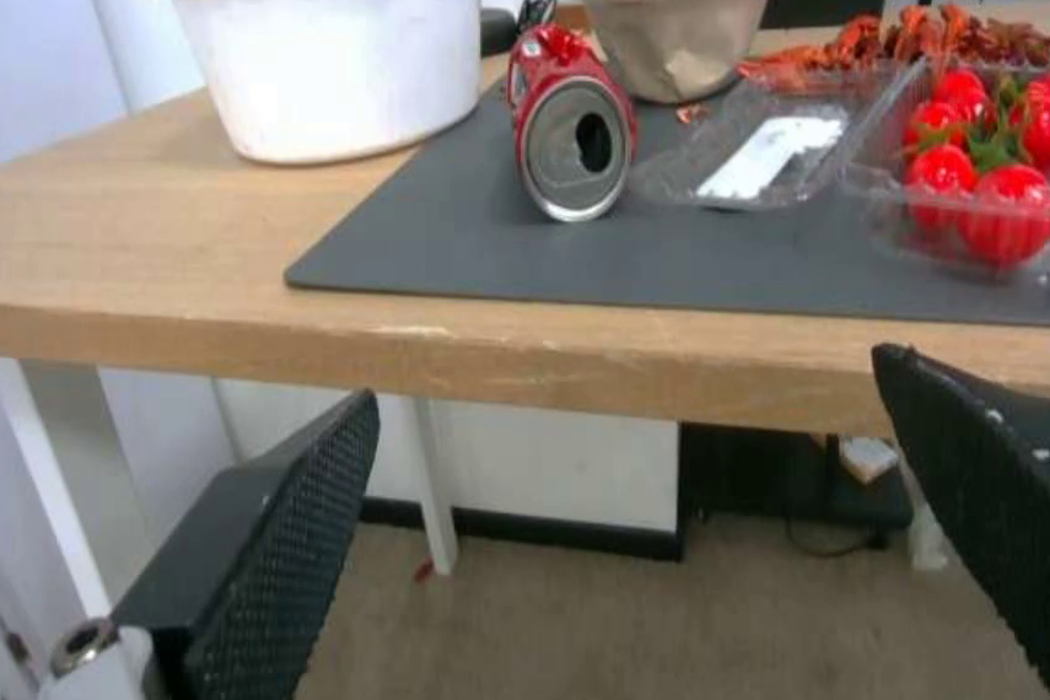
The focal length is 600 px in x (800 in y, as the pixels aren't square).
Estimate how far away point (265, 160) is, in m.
0.415
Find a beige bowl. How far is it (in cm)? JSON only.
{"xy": [672, 20], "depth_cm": 40.1}
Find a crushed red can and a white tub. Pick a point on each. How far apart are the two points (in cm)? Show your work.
Crushed red can: at (574, 118), depth ≈ 28.2 cm
White tub: at (328, 63), depth ≈ 37.3 cm
Difference across the image ≈ 16.1 cm
Depth difference = 37.3 - 28.2 = 9.1 cm
Total distance = sqrt(difference across the image^2 + depth difference^2) = sqrt(16.1^2 + 9.1^2) = 18.5 cm
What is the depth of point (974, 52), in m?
0.411
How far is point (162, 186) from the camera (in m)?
0.405
